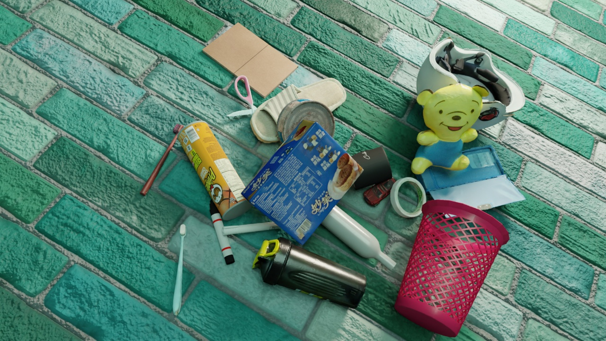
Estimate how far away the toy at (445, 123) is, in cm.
99.1
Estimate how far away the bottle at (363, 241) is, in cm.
93.9
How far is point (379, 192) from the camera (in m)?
0.996
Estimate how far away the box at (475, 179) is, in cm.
106.0
